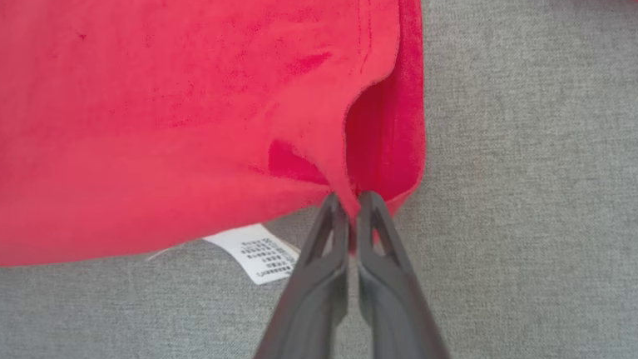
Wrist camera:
the spot at column 99, row 275 range from camera	188 mm
the spot at column 99, row 275 distance from the spot at column 527, row 265	177 mm
the spot at column 145, row 295 depth (from camera)	183 mm
distance the spot at column 447, row 319 to the spot at column 145, row 295	125 mm
